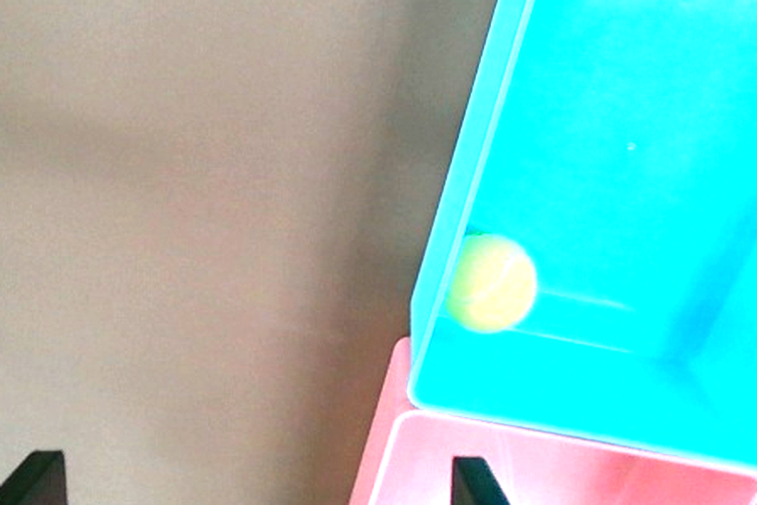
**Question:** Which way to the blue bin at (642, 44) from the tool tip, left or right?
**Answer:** Right.

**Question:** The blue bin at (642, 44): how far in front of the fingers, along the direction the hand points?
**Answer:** The blue bin at (642, 44): 26.1 cm.

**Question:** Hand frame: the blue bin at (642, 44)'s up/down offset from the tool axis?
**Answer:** Looks like 14.7 cm up.

